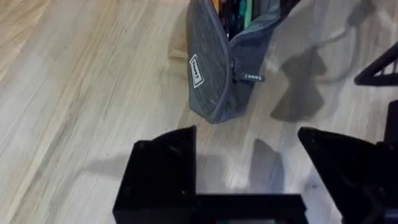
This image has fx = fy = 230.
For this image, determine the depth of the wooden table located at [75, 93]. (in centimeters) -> The depth of the wooden table located at [75, 93] is 29.3 centimeters.
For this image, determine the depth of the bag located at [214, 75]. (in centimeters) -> The depth of the bag located at [214, 75] is 25.7 centimeters.
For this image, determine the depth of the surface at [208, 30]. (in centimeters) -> The depth of the surface at [208, 30] is 25.3 centimeters.
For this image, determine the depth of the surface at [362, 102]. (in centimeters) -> The depth of the surface at [362, 102] is 34.1 centimeters.
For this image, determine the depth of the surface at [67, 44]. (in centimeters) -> The depth of the surface at [67, 44] is 30.6 centimeters.
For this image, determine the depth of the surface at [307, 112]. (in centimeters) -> The depth of the surface at [307, 112] is 32.7 centimeters.
